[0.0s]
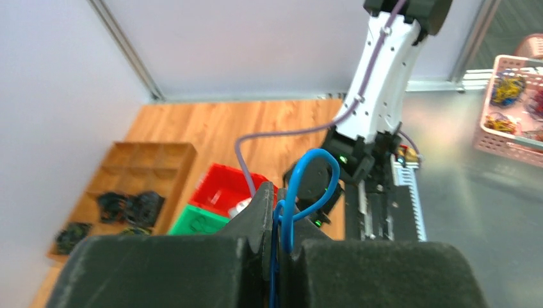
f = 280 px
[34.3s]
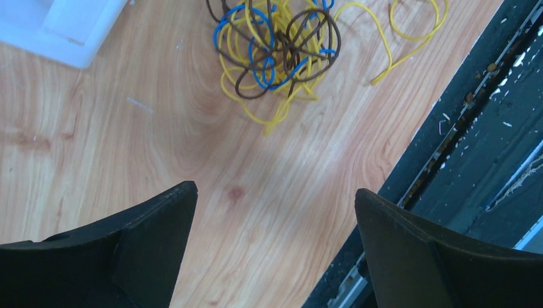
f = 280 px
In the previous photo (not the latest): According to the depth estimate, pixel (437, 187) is 641 millimeters from the camera.
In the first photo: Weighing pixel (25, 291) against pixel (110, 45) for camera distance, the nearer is pixel (25, 291).
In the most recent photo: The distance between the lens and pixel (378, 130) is 227 millimeters.
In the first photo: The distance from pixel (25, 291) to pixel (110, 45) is 686 millimeters.
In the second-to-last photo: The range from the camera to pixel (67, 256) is 636 millimeters.
